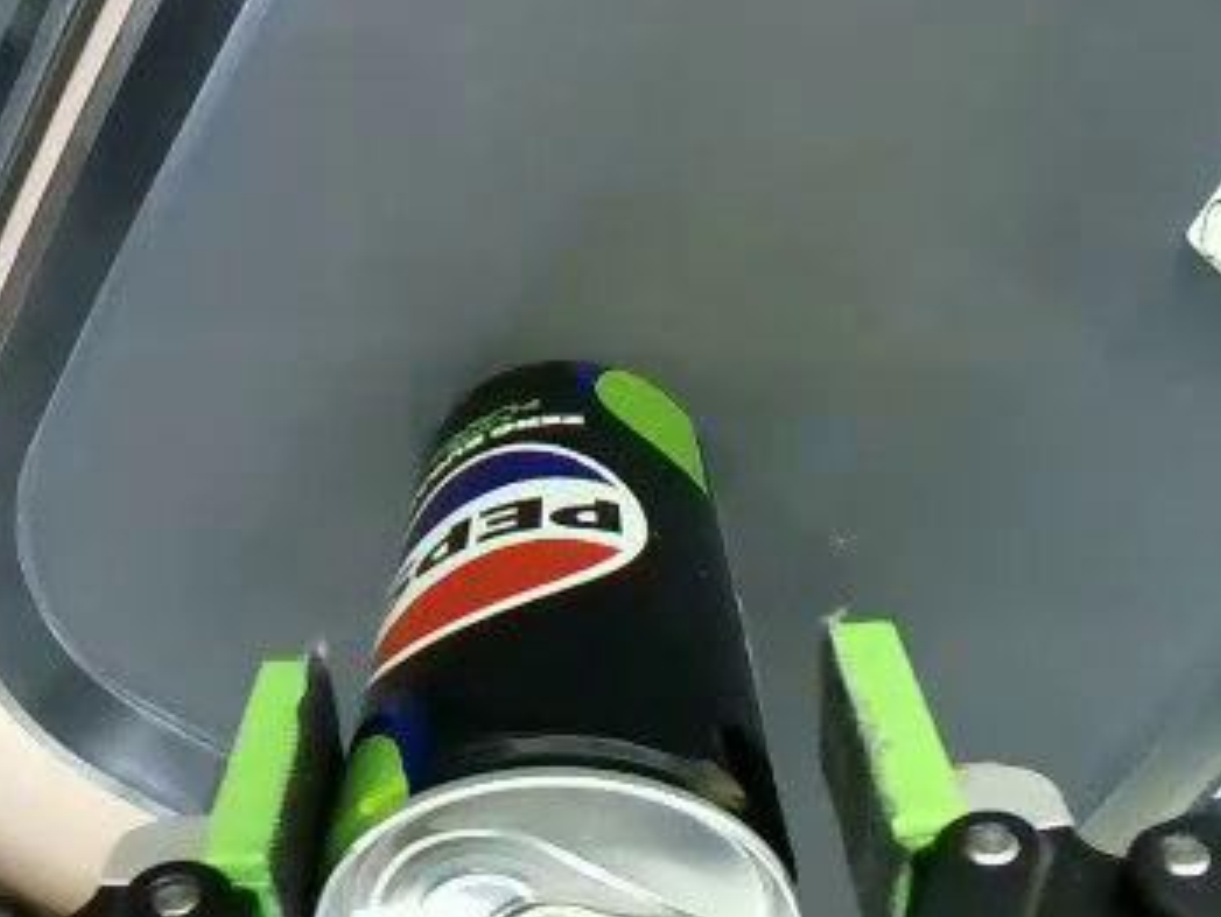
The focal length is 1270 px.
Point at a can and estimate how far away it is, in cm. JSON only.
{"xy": [558, 901], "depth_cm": 11.4}
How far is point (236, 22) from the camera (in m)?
0.205
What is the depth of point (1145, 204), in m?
0.209
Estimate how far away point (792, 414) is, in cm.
22.5
